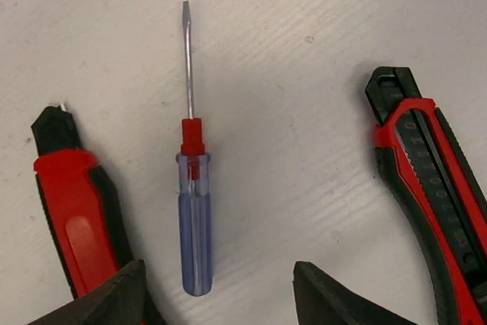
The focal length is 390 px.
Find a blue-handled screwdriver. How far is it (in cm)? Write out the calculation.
Location: (194, 200)
Edges: (188, 2), (197, 295)
Apparent size = √((197 − 188)² + (295 − 2)²) = 293 px
Physical size ≈ 13.2 cm
Depth = focal length × physical size ÷ apparent size = 390 × 13.2 ÷ 293 = 17.6 cm
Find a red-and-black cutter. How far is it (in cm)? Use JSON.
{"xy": [480, 292], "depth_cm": 18.1}
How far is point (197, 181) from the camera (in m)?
0.178
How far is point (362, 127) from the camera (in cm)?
17.9
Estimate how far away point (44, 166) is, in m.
0.172
